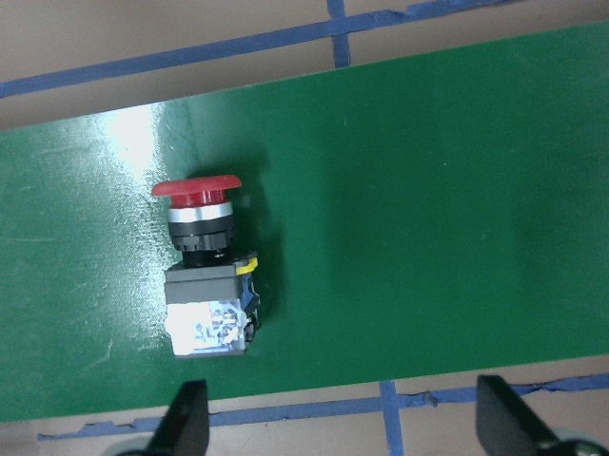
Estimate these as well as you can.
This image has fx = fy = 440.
further back: point (144, 84) or point (87, 324): point (144, 84)
sensor-to-point (47, 313) distance (m): 0.229
distance from camera to point (559, 164) (m): 0.199
